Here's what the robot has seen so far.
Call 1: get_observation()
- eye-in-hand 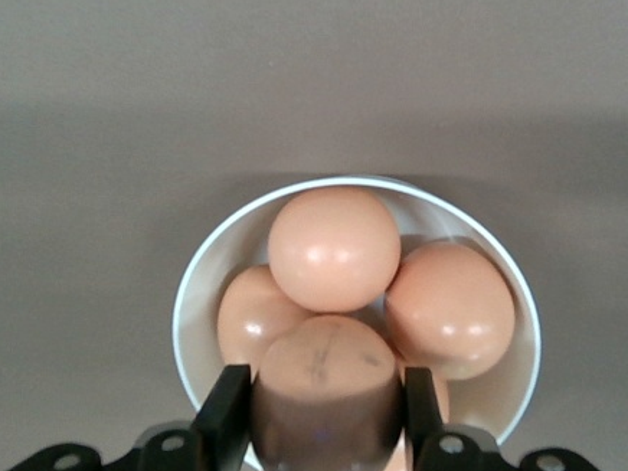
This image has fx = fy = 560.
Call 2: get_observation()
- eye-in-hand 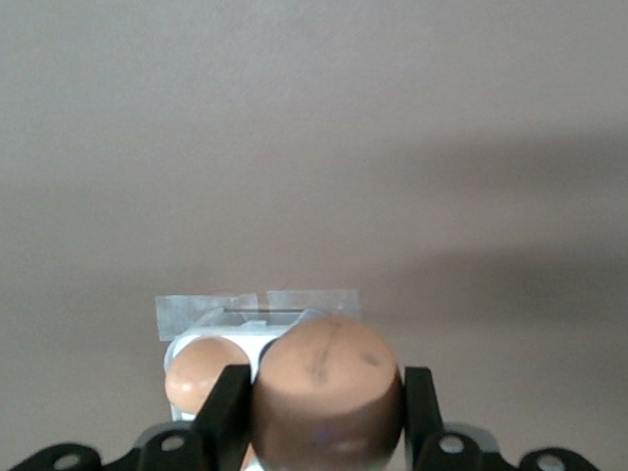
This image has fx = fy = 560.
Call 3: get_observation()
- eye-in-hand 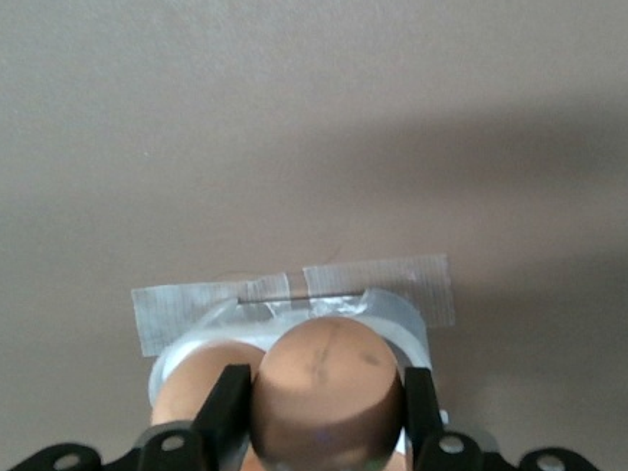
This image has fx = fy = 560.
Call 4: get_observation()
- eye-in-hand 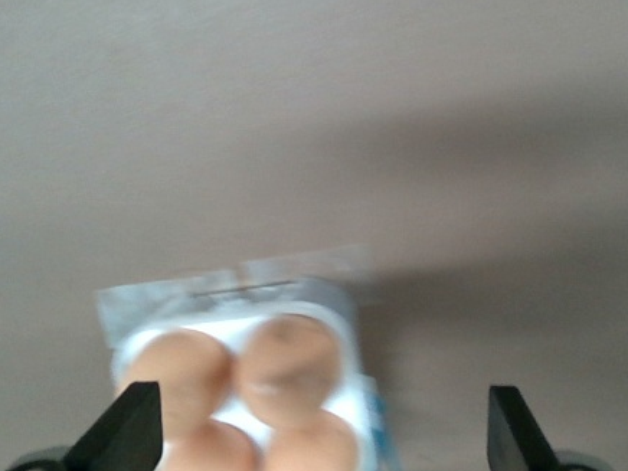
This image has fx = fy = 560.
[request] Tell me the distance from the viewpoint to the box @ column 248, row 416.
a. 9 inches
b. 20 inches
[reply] a. 9 inches
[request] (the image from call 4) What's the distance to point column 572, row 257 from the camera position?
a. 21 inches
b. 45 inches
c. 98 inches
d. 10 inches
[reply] d. 10 inches
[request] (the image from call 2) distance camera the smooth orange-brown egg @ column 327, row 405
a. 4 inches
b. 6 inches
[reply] b. 6 inches
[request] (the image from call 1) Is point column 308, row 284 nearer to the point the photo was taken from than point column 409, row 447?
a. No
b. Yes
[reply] a. No
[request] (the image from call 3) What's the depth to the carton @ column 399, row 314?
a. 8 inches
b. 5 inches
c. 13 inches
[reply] a. 8 inches
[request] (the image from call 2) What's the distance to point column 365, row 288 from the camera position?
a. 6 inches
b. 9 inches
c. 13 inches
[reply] c. 13 inches
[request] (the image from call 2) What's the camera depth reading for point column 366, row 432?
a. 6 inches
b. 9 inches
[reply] a. 6 inches
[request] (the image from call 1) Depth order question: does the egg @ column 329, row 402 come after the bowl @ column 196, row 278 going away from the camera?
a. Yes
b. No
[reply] b. No
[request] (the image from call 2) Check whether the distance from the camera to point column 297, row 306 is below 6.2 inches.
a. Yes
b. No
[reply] b. No
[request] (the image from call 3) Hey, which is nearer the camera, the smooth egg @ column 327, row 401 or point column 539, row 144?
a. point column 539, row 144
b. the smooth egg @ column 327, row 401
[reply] b. the smooth egg @ column 327, row 401
